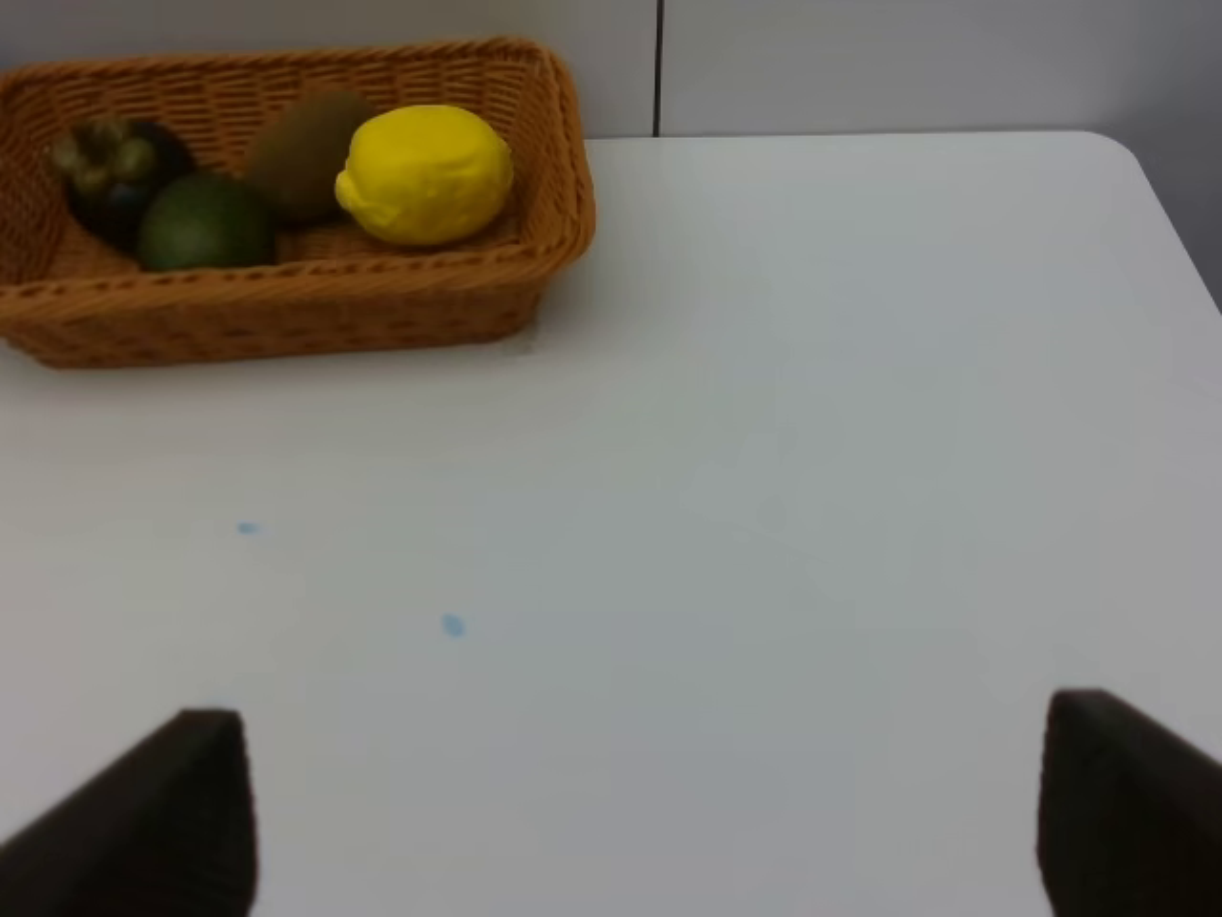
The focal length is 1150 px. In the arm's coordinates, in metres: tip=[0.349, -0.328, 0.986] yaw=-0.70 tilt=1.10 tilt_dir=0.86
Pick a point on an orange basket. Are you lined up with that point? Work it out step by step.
Orange basket: pixel (79, 304)
Going straight down, the gripper lands: below the picture
Error right in the picture ≈ -0.211 m
Error up in the picture ≈ 0.300 m
Picture right, in the arm's axes = (cos(yaw), sin(yaw)) = (cos(-0.70), sin(-0.70)) = (0.765, -0.644)
Picture up, in the arm's axes = (-sin(yaw), cos(yaw)) = (0.644, 0.765)
Move = error right * picture right + error up * picture up = -0.211 * (0.765, -0.644) + 0.300 * (0.644, 0.765) = (0.032, 0.365) m
New position = tip + move = (0.349, -0.328) + (0.032, 0.365) = (0.381, 0.037) m
Distance to move = sqrt(0.032^2 + 0.365^2) = 0.366 m
Lined up (within 0.02 m)? 0.366 >= 0.02, so no
